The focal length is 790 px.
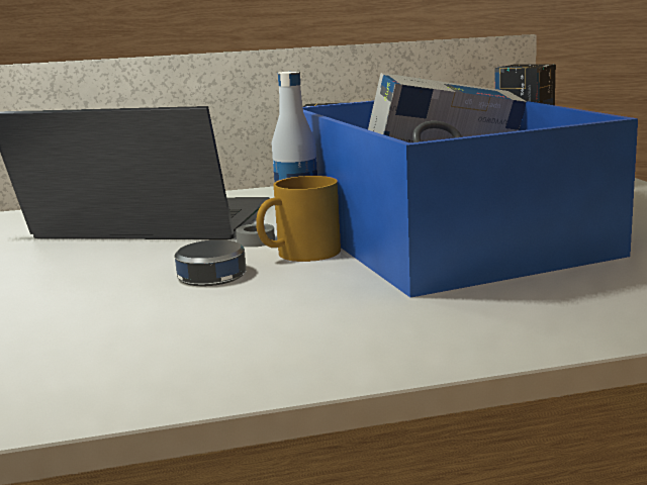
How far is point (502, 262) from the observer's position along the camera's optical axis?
903 millimetres

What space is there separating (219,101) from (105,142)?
56.6 centimetres

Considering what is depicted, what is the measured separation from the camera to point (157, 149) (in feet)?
3.533

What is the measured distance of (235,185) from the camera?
1.678m

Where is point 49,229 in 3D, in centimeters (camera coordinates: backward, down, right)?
(-118.8, -1.9, -40.6)

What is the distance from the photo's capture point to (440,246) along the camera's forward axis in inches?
34.23

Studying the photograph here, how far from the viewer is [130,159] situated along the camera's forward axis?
1.093m

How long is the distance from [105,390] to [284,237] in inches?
14.94

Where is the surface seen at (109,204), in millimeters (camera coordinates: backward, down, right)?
(-1142, -54, -305)

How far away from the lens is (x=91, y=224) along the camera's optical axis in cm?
116.9

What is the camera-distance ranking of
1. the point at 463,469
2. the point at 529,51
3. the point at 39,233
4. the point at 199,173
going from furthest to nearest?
the point at 529,51, the point at 463,469, the point at 39,233, the point at 199,173

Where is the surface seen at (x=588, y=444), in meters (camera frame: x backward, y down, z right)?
(-1.671, 0.430, 0.565)

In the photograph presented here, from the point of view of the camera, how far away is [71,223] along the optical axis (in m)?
1.174

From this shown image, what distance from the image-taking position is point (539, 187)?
35.20 inches

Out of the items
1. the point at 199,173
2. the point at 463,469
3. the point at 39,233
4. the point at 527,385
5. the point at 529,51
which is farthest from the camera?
the point at 529,51

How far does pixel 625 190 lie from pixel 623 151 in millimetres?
49

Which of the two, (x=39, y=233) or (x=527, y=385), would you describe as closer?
(x=527, y=385)

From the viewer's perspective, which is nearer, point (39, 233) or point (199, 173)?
point (199, 173)

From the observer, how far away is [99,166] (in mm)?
1109

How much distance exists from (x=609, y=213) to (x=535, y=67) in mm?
357

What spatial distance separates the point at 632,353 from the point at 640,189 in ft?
2.179

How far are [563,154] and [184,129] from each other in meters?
0.486

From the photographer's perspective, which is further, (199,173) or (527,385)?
(199,173)
